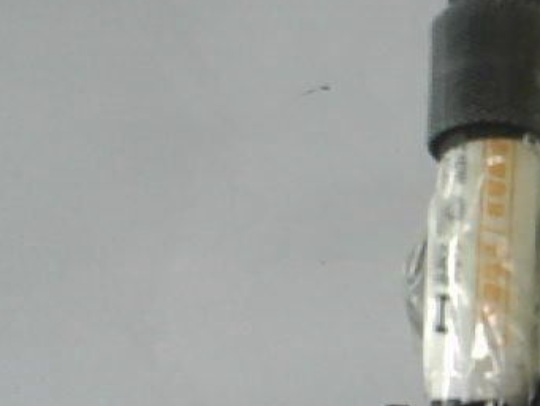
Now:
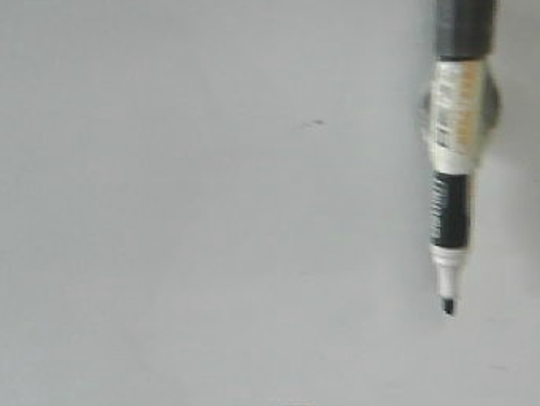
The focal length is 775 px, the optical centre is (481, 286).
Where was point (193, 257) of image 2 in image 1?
[196, 247]
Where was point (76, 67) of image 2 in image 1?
[51, 32]
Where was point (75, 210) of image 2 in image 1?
[61, 195]
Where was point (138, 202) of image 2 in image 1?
[130, 186]
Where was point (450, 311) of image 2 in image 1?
hidden
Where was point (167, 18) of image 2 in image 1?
out of view
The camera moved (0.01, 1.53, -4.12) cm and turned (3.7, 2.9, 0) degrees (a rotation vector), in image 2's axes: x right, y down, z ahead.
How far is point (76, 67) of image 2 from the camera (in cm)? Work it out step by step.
In image 1: (51, 32)
Lens distortion: small
Corrected for the turn = (51, 32) rotated by (-3.7, -2.9, 0) degrees = (7, 80)
Disparity in x = 7 - 76 = -69 px
Pixels from centre = 7 - 481 = -474 px
Depth = (focal length * move right - pixels from centre * move ahead) / disparity = (775 * 0.01 - (-474) * (-4.12)) / (-69) = (7.75 - 1952.88) / (-69) = -1945.13 / (-69) = 28.2 cm
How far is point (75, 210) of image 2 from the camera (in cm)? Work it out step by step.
In image 1: (61, 195)
Lens distortion: small
Corrected for the turn = (61, 195) rotated by (-3.7, -2.9, 0) degrees = (11, 244)
Disparity in x = 11 - 75 = -64 px
Pixels from centre = 11 - 481 = -470 px
Depth = (focal length * move right - pixels from centre * move ahead) / disparity = (775 * 0.01 - (-470) * (-4.12)) / (-64) = (7.75 - 1936.4) / (-64) = -1928.65 / (-64) = 30.1 cm
